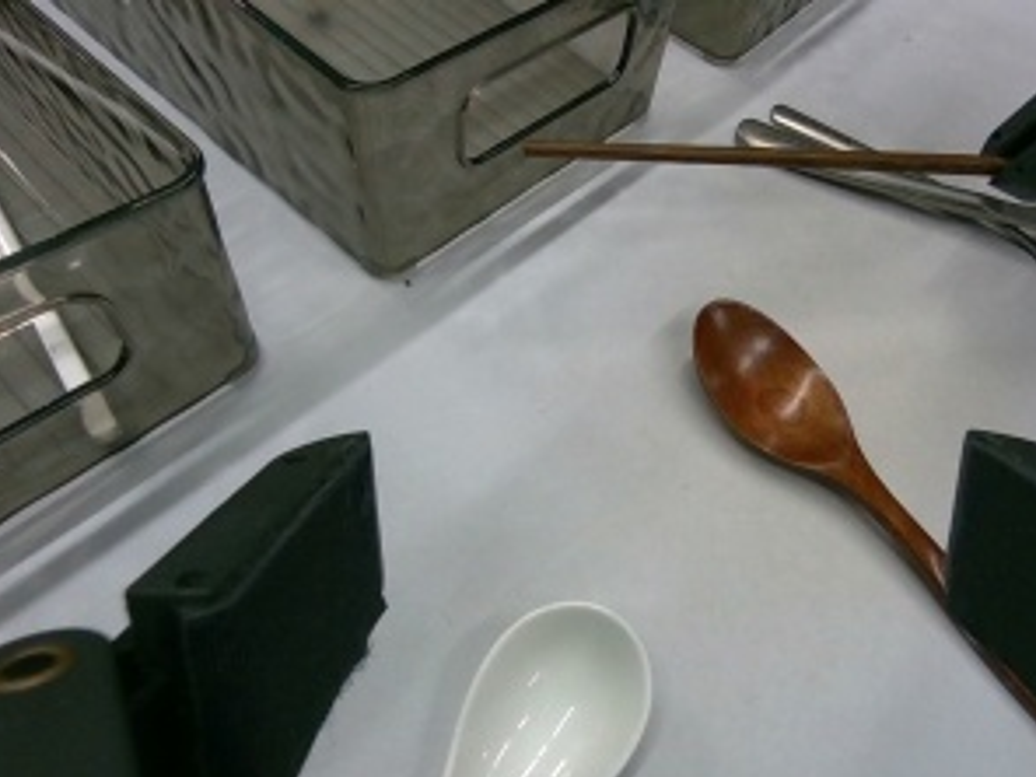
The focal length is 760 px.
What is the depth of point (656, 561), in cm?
22.5
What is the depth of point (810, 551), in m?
0.234
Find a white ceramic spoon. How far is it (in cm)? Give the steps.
Pixel: (540, 726)
Endpoints: (464, 698), (617, 775)
Span in pixels = √((617 - 464)² + (775 - 698)²) = 171 px
Physical span ≈ 4.1 cm
Depth = focal length · physical span / span in pixels = 760 · 4.1 / 171 = 18.2 cm
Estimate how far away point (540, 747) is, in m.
0.183
